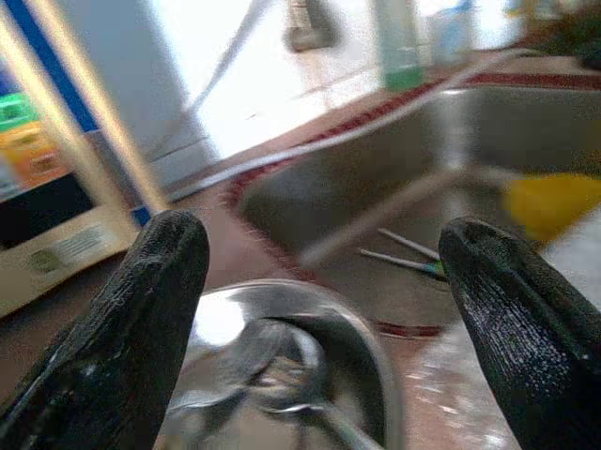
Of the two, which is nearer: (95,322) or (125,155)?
(95,322)

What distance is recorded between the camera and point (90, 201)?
29.0 cm

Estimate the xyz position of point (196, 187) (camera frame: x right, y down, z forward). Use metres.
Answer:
(-0.124, -0.040, 0.434)

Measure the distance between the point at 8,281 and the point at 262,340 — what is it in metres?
0.210

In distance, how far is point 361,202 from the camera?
528 millimetres

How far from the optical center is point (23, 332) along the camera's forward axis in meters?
0.286

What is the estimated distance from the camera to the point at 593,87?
0.422m

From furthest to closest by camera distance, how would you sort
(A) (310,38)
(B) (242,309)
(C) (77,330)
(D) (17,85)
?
(A) (310,38), (D) (17,85), (B) (242,309), (C) (77,330)

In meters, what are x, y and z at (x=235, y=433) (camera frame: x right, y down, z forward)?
(-0.033, 0.101, 0.178)

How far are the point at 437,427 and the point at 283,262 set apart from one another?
169 mm

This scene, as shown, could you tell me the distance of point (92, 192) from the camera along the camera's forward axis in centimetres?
29.0

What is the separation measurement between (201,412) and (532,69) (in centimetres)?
56.4

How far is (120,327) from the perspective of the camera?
0.202 ft

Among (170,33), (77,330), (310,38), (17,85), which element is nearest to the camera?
(77,330)

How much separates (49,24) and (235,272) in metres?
0.210

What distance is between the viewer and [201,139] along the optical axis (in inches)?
19.11

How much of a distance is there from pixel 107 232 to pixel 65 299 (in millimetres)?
66

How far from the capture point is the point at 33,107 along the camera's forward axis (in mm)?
253

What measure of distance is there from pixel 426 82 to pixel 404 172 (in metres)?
0.145

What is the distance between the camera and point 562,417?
0.061 m

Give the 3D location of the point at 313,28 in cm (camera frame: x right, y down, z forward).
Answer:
(1.2, -25.6, 49.2)

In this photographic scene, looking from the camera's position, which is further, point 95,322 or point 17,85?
point 17,85
